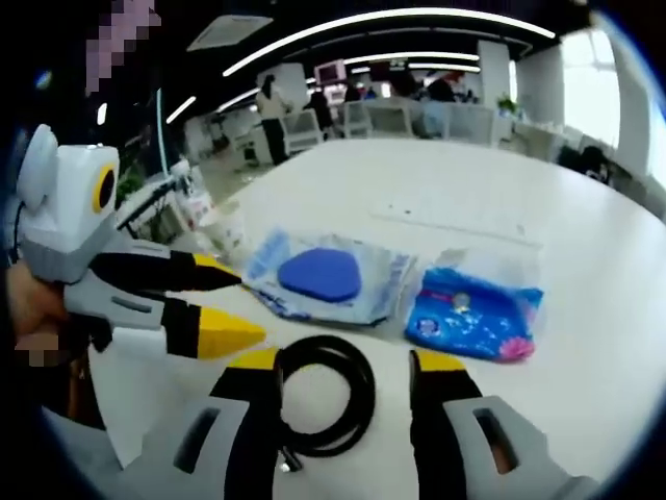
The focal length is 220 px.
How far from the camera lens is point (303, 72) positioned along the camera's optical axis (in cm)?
381.5

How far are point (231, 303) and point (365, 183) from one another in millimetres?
364

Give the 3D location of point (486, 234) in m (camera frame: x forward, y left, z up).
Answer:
(0.280, -0.214, 0.029)

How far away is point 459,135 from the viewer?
4.723ft

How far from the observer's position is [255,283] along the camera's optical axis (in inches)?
10.64

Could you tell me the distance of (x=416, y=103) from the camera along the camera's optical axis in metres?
1.450

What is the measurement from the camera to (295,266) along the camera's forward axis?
0.277m

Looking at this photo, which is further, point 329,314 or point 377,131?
point 377,131

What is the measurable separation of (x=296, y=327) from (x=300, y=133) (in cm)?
267.1

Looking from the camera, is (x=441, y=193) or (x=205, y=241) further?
(x=441, y=193)

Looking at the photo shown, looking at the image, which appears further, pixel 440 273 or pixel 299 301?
pixel 299 301

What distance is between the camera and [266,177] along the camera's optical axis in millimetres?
651

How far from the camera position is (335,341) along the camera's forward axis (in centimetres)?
19.7

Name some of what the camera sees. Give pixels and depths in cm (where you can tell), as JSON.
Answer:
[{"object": "blue snack bag", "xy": [474, 310], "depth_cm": 18.1}, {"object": "white power strip", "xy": [450, 221], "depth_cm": 31.9}, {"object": "coiled black cable", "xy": [331, 395]}, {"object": "blue lid", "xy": [319, 274], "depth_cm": 25.8}]

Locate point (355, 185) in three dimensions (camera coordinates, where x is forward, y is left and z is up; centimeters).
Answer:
(47.0, -2.6, 15.0)

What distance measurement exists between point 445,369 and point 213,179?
502.5 centimetres

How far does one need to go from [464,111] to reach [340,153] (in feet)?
4.415

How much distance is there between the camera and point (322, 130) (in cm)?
239.4
